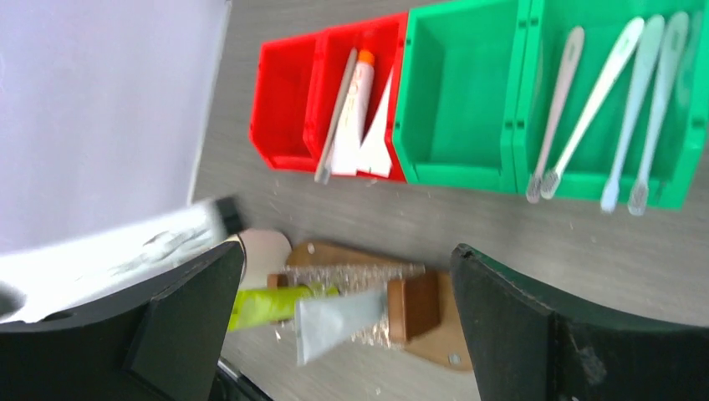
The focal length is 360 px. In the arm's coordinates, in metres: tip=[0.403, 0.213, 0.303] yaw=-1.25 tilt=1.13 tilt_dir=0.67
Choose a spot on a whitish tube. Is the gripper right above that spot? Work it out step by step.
Whitish tube: pixel (331, 317)
Spot straight below the gripper: (505, 254)
Gap right in the picture ≈ -0.106 m
Gap up in the picture ≈ -0.053 m
Picture right, in the arm's axes = (cos(yaw), sin(yaw)) = (cos(-1.25), sin(-1.25)) = (0.315, -0.949)
Picture up, in the arm's axes = (-sin(yaw), cos(yaw)) = (0.949, 0.315)
Move = gap right × picture right + gap up × picture up = -0.106 × (0.315, -0.949) + (-0.053) × (0.949, 0.315) = (-0.084, 0.084) m
New position = tip + move = (0.403, 0.213) + (-0.084, 0.084) = (0.319, 0.297) m
Distance to move = √((-0.084)² + 0.084²) = 0.119 m
Lined up (within 0.02 m)? 0.119 ≥ 0.02, so no
